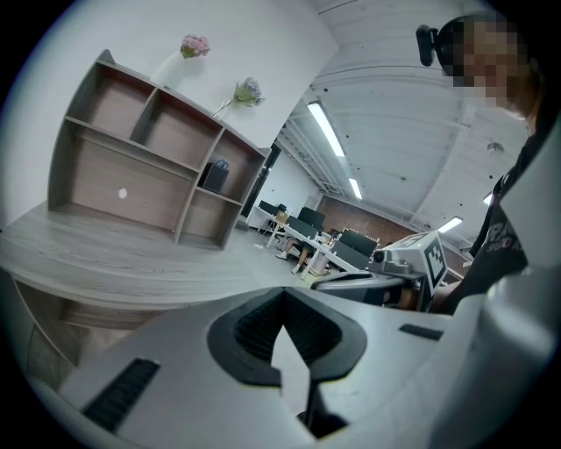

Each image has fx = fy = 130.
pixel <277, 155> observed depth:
3.62 metres
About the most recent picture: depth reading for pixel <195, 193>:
0.57 metres
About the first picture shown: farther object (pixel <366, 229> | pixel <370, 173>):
Pixel <366, 229>
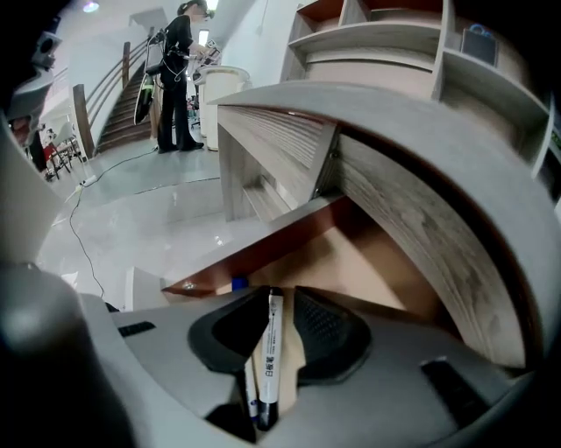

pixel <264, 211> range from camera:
0.66 metres
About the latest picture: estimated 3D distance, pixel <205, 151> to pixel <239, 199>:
0.79 metres
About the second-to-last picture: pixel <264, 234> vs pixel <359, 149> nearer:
Pixel <359, 149>
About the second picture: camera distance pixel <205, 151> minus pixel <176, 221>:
0.31 metres
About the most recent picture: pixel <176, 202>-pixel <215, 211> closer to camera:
Pixel <176, 202>
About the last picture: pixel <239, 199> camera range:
0.82 metres
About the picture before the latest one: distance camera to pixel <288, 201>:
4.53 metres
